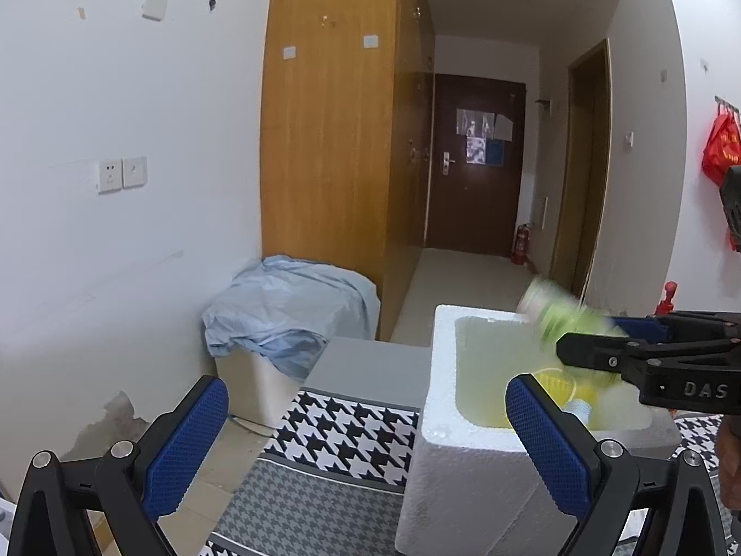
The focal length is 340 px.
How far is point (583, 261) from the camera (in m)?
2.114
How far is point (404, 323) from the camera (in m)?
2.180
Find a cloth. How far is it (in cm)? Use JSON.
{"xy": [282, 308], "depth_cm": 117.4}
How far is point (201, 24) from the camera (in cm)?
81.3
